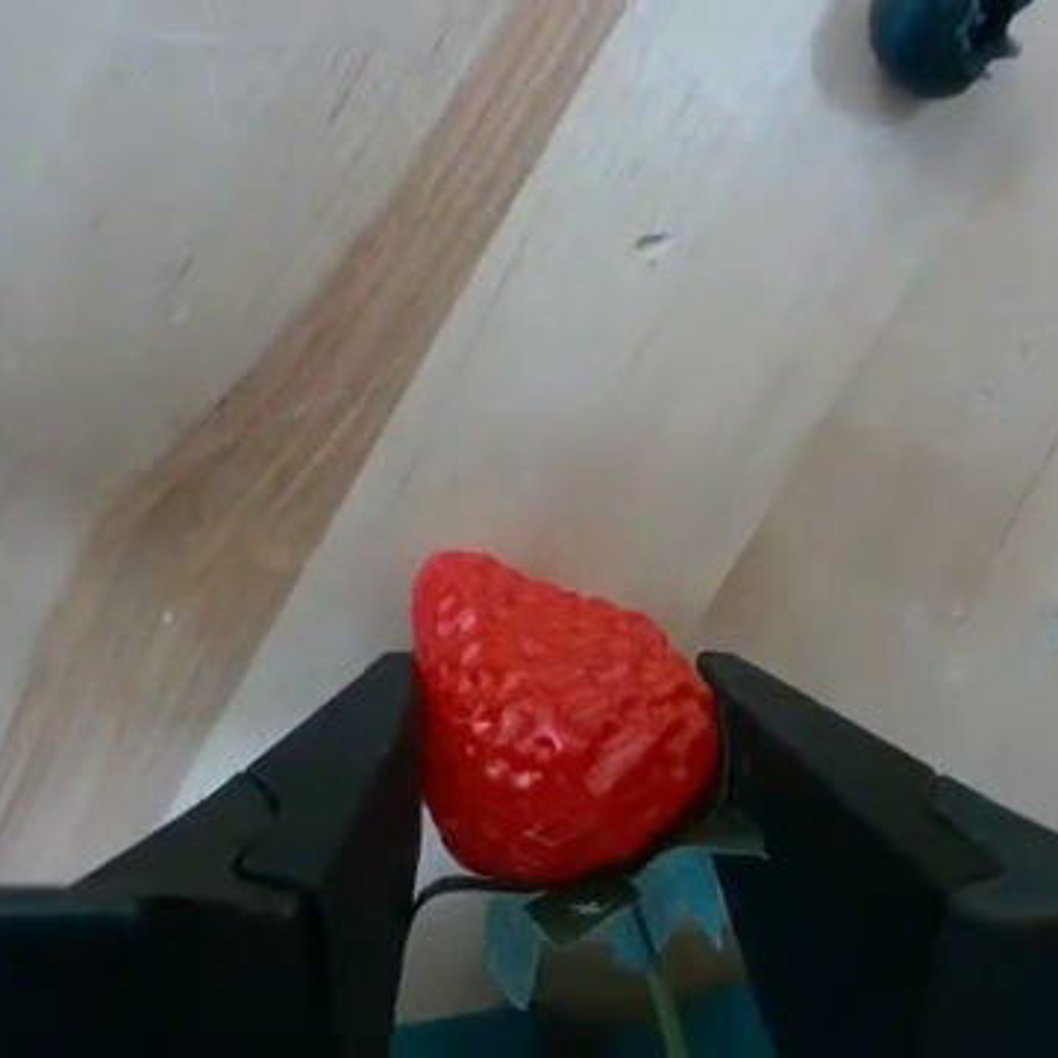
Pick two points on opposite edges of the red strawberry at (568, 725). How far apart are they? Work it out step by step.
Physical span ≈ 2.8 cm
Endpoints: (559, 589), (579, 877)
Apparent span = sqrt((579 - 559)^2 + (877 - 589)^2) = 289 px
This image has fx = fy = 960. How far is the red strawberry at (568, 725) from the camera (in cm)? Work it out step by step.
Distance from the camera = focal length * physical span / apparent span = 960 * 2.8 / 289 = 9.3 cm
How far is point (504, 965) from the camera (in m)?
0.118
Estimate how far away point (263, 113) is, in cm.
9.8
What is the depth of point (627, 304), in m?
0.105
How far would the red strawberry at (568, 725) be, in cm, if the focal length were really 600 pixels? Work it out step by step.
Distance from the camera = focal length * physical span / apparent span = 600 * 2.8 / 289 = 5.8 cm
